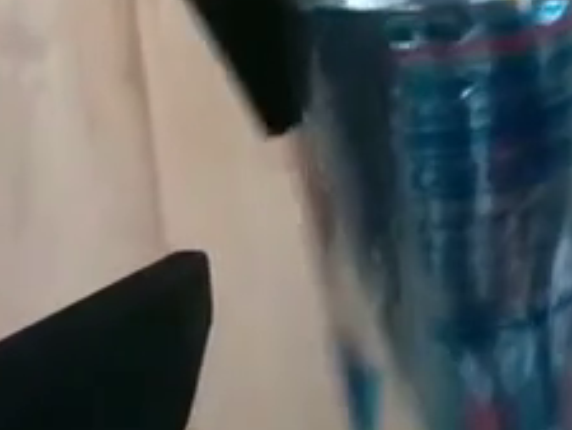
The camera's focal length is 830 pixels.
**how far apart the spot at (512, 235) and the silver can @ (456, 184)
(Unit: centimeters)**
1.3

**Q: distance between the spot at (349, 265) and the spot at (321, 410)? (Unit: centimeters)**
30.5

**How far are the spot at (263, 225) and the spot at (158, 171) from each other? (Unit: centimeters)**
6.5

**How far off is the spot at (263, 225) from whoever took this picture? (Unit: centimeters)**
45.5

